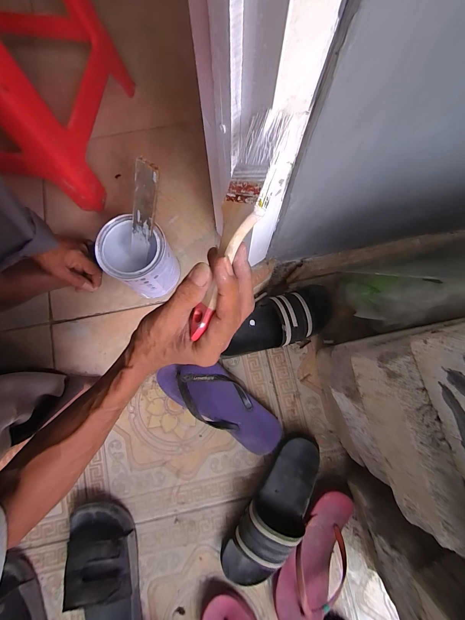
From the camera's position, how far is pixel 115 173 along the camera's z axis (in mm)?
565

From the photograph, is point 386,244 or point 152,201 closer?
point 152,201

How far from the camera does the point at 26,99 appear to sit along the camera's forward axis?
35.8cm

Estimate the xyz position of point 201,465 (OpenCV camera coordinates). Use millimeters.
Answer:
(-60, 301, 512)

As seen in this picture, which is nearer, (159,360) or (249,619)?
(159,360)

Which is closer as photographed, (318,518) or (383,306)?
(383,306)

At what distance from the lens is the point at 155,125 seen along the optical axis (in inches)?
23.18

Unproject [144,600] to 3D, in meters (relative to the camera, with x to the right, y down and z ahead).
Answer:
(-0.159, 0.523, 0.477)

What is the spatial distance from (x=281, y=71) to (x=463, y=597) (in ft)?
1.584

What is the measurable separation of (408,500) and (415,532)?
3.52 inches

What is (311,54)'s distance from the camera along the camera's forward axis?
0.163 m

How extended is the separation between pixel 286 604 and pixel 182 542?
0.682ft

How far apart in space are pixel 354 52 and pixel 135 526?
0.705m

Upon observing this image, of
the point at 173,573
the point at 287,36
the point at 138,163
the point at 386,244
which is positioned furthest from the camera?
the point at 386,244

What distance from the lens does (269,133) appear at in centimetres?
18.7

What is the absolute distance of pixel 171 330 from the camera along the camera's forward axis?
222mm

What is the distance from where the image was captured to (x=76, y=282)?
459 mm

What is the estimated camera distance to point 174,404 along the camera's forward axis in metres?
0.532

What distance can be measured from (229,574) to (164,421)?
0.281 meters

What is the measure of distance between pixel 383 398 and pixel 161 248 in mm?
353

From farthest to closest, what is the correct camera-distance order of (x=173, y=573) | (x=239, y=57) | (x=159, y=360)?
(x=173, y=573)
(x=159, y=360)
(x=239, y=57)

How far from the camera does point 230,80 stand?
0.612 feet

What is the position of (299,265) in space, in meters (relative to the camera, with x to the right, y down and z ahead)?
(0.147, -0.098, 0.582)
